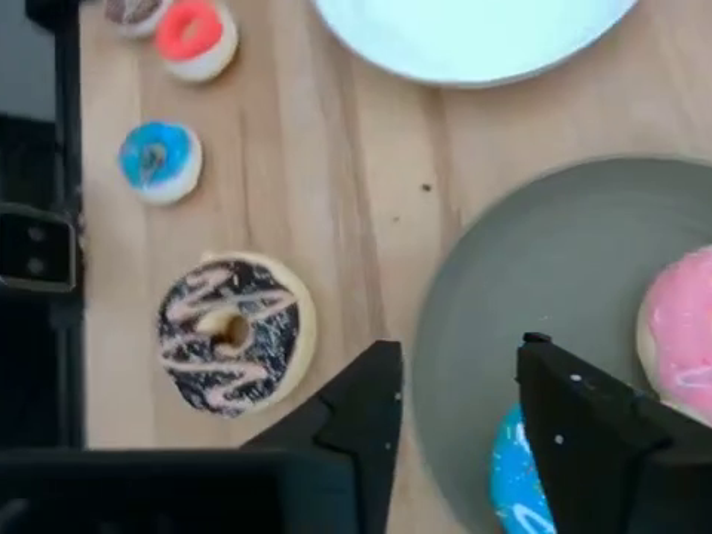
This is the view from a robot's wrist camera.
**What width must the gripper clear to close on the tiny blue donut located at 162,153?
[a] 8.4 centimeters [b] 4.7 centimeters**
b

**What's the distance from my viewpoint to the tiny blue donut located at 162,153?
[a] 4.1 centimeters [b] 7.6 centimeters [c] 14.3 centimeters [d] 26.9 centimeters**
d

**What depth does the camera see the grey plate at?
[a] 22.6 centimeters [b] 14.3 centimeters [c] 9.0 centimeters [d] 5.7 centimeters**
a

